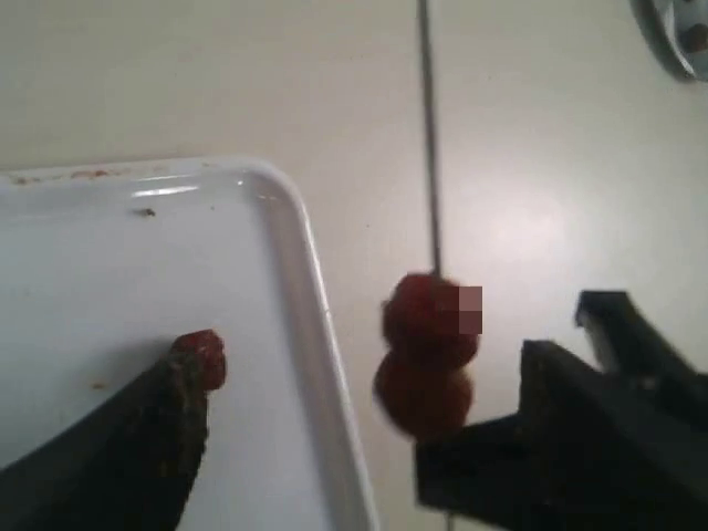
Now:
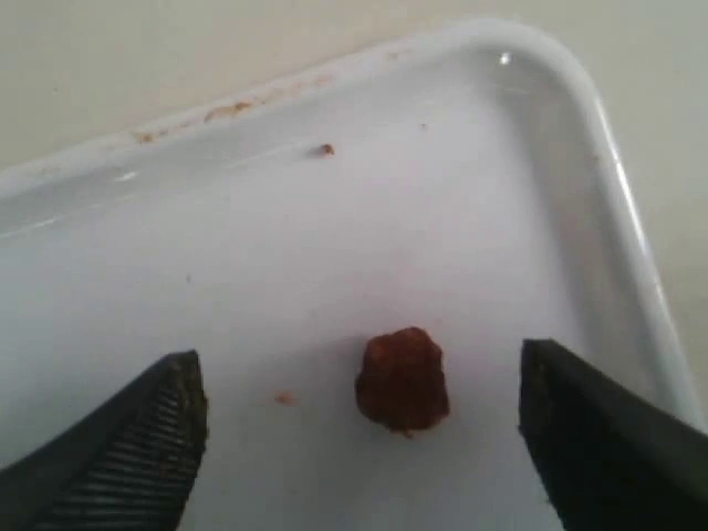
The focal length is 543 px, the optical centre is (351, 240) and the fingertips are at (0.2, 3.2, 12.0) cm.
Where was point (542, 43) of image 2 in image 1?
[282, 178]
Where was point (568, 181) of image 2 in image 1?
[288, 253]
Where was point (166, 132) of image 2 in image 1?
[38, 179]
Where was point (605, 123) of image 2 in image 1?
[309, 226]
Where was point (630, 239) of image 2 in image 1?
[317, 285]
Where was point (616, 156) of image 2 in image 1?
[312, 244]
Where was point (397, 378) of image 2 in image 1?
[202, 357]
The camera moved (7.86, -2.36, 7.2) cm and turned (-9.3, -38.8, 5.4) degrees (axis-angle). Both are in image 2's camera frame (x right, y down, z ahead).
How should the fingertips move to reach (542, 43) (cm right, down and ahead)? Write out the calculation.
Match in image 1: (282, 178)
Lens distortion: small
Corrected for the turn = (282, 178) rotated by (9.3, 38.8, -5.4) degrees = (677, 53)
Disparity in x = 677 - 542 = 135 px
Pixels from centre = 677 - 351 = 326 px
Depth = (focal length * move right - pixels from centre * move ahead) / disparity = (543 * 7.86 - 326 * 7.2) / 135 = (4267.98 - 2347.2) / 135 = 1920.78 / 135 = 14.2 cm
Right of the camera = (x - centre x) * depth / focal length = (542 - 351) * 14.2 / 543 = 5.0 cm
Down from the camera = (y - centre y) * depth / focal length = (43 - 240) * 14.2 / 543 = -5.2 cm
Offset = (right, down, depth) - fingertips = (5.0, -5.2, 14.2) - (0.2, 3.2, 12.0) = (4.8, -8.4, 2.2) cm
Would the fingertips close on that exact spot? no
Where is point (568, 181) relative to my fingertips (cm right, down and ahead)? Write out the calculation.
Match in image 1: (288, 253)
Lens distortion: small
Corrected for the turn = (288, 253) rotated by (9.3, 38.8, -5.4) degrees = (691, 142)
Disparity in x = 691 - 568 = 123 px
Pixels from centre = 691 - 351 = 340 px
Depth = (focal length * move right - pixels from centre * move ahead) / disparity = (543 * 7.86 - 340 * 7.2) / 123 = (4267.98 - 2448) / 123 = 1819.98 / 123 = 14.8 cm
Right of the camera = (x - centre x) * depth / focal length = (568 - 351) * 14.8 / 543 = 5.9 cm
Down from the camera = (y - centre y) * depth / focal length = (181 - 240) * 14.8 / 543 = -1.6 cm
Offset = (right, down, depth) - fingertips = (5.9, -1.6, 14.8) - (0.2, 3.2, 12.0) = (5.7, -4.8, 2.8) cm
Would the fingertips close on that exact spot? no
